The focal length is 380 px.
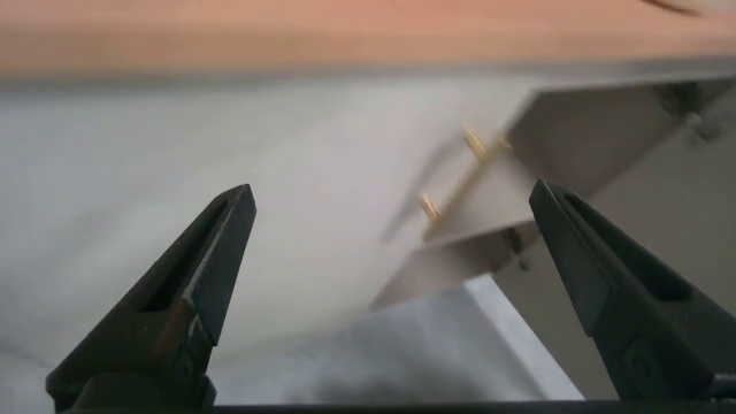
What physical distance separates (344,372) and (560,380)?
534 mm

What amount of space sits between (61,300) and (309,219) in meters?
0.150

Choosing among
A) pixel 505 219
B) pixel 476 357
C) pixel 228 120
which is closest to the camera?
pixel 228 120

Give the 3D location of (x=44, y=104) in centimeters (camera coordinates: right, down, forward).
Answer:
(-9.7, -3.3, 11.2)

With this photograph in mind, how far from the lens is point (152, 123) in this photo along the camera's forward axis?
0.442 feet

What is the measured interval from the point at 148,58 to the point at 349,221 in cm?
20.5

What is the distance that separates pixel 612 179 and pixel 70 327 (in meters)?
0.693

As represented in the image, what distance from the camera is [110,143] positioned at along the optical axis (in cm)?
13.5

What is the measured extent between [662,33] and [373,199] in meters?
0.205

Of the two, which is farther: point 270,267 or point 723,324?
point 270,267

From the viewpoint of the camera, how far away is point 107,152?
5.40 inches

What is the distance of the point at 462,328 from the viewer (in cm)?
89.7

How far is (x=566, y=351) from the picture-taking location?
0.766 metres

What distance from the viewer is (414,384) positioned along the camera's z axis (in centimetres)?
79.7

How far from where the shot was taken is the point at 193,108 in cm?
13.7

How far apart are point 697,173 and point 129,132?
0.642 meters

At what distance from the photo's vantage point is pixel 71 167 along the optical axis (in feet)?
0.447

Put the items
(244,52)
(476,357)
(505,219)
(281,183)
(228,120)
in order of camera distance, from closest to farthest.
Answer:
(244,52), (228,120), (281,183), (505,219), (476,357)

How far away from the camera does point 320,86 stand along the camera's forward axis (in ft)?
0.513

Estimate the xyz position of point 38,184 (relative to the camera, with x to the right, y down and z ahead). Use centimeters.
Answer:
(-12.0, -1.0, 13.7)

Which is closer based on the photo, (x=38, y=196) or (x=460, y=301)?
(x=38, y=196)

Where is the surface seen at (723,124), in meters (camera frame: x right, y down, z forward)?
(0.444, -0.109, 0.462)
